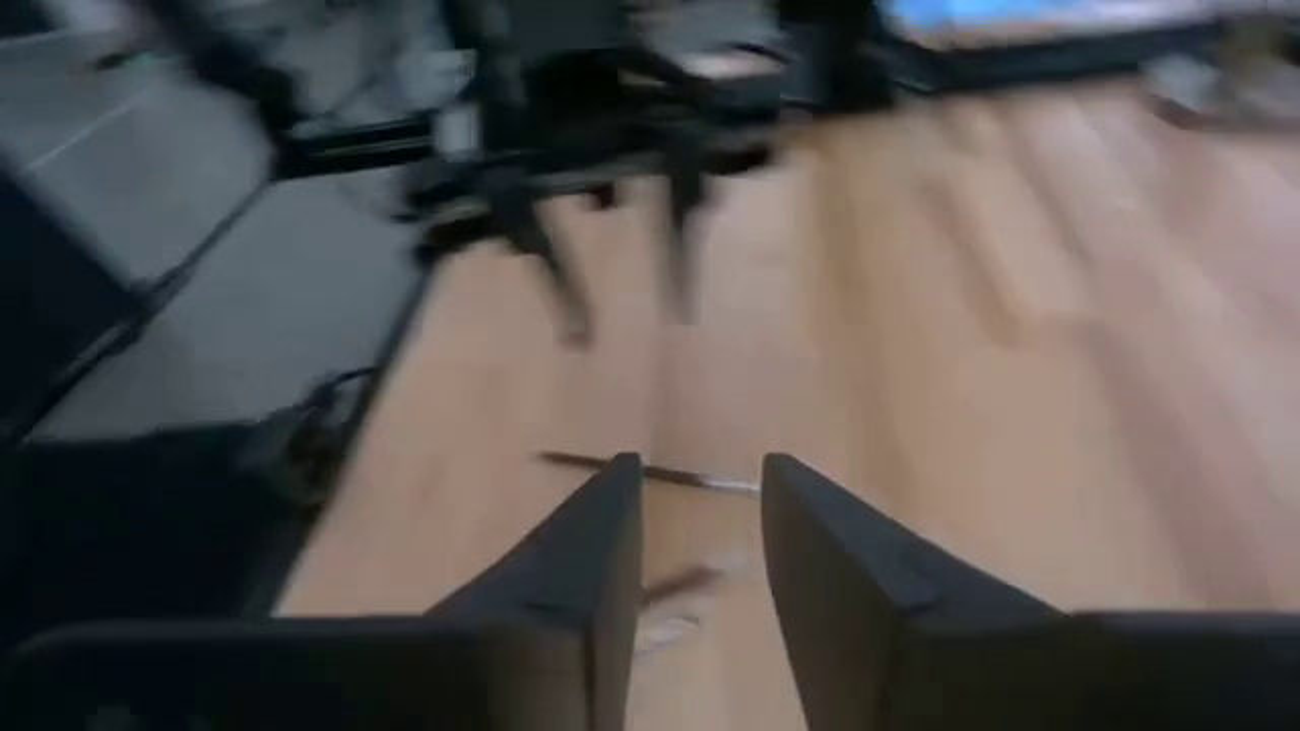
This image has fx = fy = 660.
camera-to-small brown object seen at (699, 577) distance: 326 millimetres.
